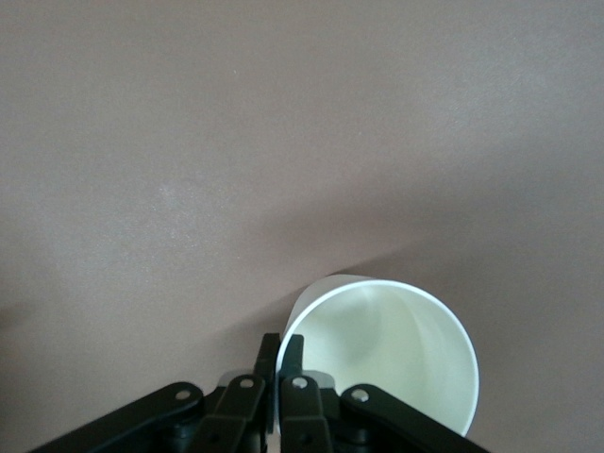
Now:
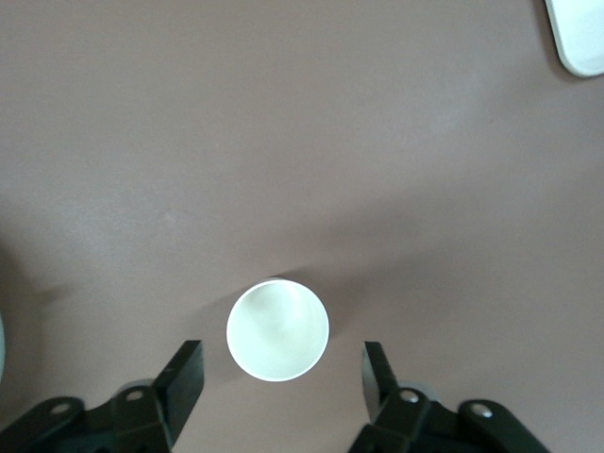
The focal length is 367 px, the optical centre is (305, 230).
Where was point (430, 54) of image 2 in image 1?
out of view
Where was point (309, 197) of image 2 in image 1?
[385, 145]
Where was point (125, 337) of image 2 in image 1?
[113, 381]
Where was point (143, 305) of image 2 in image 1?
[137, 331]
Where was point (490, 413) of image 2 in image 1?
on the gripper
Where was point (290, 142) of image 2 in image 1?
[349, 59]
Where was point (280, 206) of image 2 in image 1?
[340, 162]
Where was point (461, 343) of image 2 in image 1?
out of view
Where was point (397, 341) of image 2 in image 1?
[543, 371]
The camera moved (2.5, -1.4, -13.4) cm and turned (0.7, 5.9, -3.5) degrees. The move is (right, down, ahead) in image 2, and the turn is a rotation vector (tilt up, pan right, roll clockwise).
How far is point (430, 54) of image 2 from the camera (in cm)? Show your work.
In image 1: out of view, so can't triangulate
Depth ≈ 37.4 cm
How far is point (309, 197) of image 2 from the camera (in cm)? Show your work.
In image 1: (385, 145)
Lens distortion: small
Corrected for the turn = (385, 145) rotated by (-0.7, -5.9, 3.5) degrees = (351, 155)
Disparity in x = 351 - 309 = 42 px
Pixels from centre = 351 - 305 = 46 px
Depth = (focal length * move right - pixels from centre * move ahead) / disparity = (367 * 2.5 - 46 * (-13.4)) / 42 = (917.5 - (-616.4)) / 42 = 1533.9 / 42 = 36.5 cm
